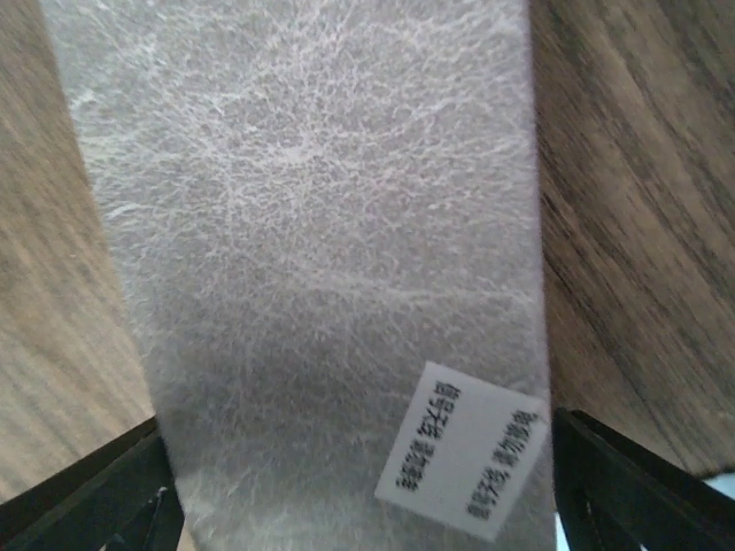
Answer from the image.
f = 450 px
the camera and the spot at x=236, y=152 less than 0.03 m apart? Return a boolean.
false
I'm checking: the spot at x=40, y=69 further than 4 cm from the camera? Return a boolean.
true
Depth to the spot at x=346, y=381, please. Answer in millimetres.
Depth: 68 mm.
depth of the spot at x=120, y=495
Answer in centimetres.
About 6.4 cm.
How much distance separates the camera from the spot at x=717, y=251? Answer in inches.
I'd estimate 3.4 in.
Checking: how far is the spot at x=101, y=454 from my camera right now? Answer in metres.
Looks like 0.070 m.
